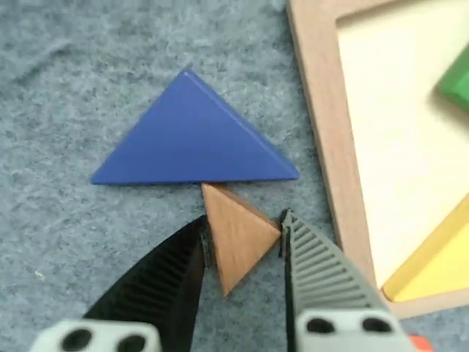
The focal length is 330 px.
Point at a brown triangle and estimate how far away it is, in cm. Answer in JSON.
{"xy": [238, 238], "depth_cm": 11.1}
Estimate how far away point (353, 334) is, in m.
0.071
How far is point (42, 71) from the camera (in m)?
0.098
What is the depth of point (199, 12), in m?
0.092
